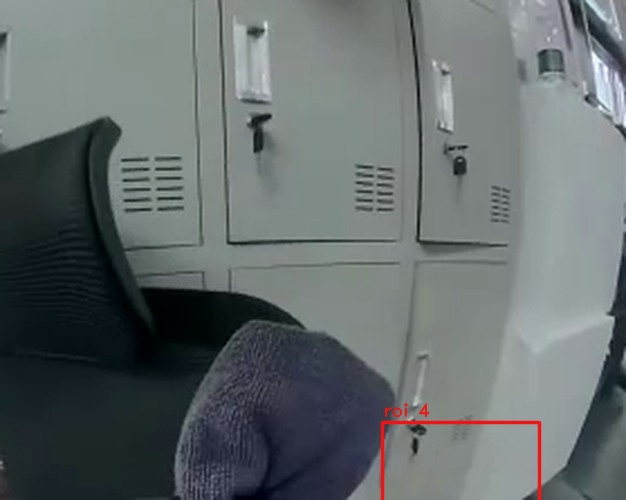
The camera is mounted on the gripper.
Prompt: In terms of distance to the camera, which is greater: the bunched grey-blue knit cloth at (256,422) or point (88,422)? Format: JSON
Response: {"result": "point (88,422)"}

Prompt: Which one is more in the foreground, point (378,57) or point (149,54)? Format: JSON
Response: {"result": "point (149,54)"}

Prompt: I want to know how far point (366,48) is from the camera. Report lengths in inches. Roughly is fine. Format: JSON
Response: {"result_in": 20}

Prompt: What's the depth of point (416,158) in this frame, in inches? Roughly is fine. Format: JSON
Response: {"result_in": 22}

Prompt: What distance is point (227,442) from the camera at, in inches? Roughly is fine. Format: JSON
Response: {"result_in": 3}

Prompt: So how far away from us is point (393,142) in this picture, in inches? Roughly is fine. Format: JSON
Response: {"result_in": 21}

